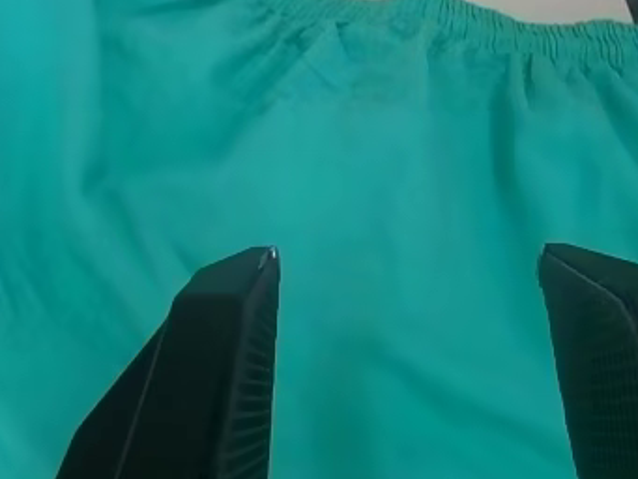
Operator: Of the two, the surface at 427,45 and the surface at 605,264, which one is farther back?
Robot: surface at 427,45
Operator: Estimate how far the surface at 45,339 lies from the surface at 605,264 in the physical scene. Measure in cm. Number only.
Robot: 16.0
Operator: What's the depth of the surface at 605,219 in this frame (cm)? Number only.
Robot: 22.6
